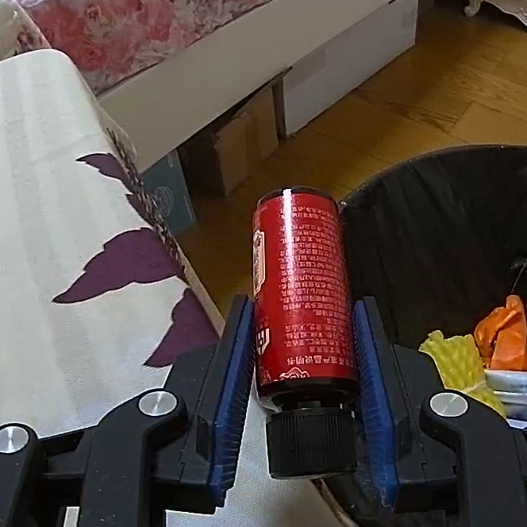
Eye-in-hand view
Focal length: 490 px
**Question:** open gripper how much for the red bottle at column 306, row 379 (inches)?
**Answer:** 0.8in

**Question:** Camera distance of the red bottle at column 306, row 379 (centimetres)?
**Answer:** 9.6cm

